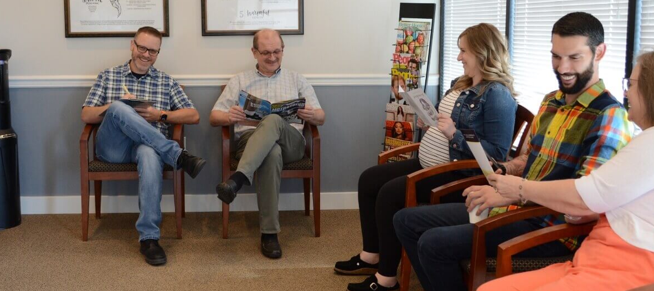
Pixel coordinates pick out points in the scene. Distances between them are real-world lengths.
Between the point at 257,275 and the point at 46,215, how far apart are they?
1899 millimetres

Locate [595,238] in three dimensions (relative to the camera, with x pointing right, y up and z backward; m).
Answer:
(0.72, -0.25, -1.88)

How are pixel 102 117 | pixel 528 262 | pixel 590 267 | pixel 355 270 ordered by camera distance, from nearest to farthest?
pixel 590 267 < pixel 528 262 < pixel 355 270 < pixel 102 117

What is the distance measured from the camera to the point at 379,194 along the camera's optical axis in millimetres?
3132

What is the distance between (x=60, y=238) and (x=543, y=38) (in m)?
2.89

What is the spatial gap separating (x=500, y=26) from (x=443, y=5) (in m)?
1.00

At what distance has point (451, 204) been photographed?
2659 mm

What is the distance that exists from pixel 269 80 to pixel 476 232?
7.83 feet

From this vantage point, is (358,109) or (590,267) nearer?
(590,267)

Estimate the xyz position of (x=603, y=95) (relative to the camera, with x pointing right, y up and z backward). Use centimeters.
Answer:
(86, 16, -219)

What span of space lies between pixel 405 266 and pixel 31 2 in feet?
9.83

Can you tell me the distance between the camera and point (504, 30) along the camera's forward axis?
3670 mm

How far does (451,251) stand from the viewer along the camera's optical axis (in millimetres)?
2288

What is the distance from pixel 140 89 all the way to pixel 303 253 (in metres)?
1.41

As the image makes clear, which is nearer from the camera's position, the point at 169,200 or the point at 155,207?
the point at 155,207

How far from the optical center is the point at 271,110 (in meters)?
3.96

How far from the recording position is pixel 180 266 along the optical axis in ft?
11.9

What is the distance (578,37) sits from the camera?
7.25 ft

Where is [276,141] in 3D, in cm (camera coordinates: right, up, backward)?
(-28, 2, -390)

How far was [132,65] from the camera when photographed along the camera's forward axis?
4224mm

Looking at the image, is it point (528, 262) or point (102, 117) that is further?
point (102, 117)

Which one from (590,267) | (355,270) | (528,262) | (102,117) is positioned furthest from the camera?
(102,117)

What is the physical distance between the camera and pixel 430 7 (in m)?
4.28
